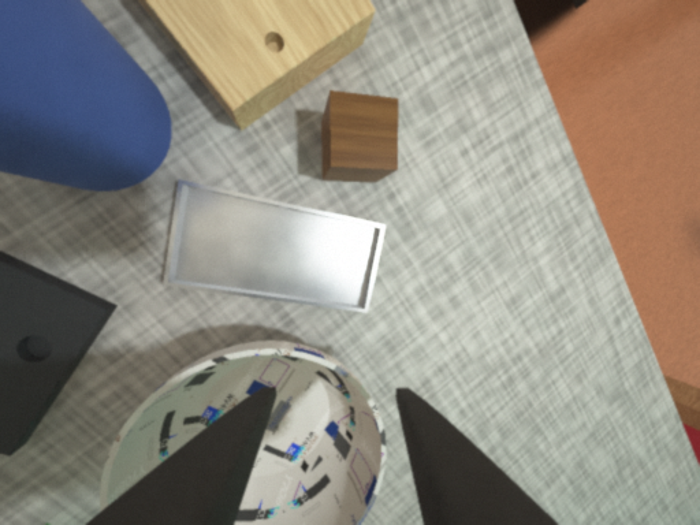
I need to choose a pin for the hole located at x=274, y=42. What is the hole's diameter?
Approx. 0.009 meters
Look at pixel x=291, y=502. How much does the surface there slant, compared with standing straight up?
Approx. 37°
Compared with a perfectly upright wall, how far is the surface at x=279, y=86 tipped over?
Approx. 1°
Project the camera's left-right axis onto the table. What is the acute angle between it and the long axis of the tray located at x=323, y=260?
Approx. 11°
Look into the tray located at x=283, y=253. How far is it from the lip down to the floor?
Approx. 0.008 meters
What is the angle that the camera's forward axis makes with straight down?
Approx. 14°
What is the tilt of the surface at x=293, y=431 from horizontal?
Approx. 0°
